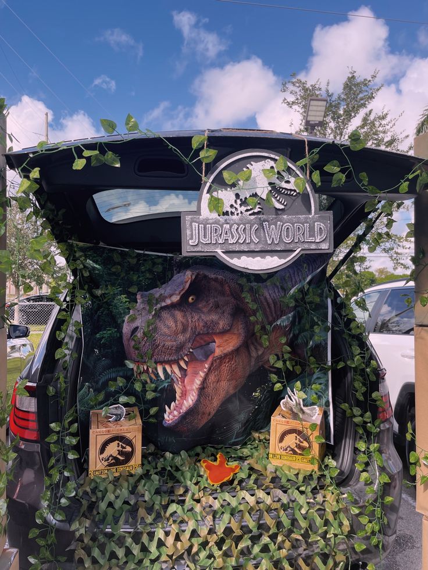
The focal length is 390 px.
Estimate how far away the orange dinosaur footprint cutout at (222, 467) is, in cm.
236.9
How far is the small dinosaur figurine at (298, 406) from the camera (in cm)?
248.0
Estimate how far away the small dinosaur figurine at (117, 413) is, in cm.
241.2
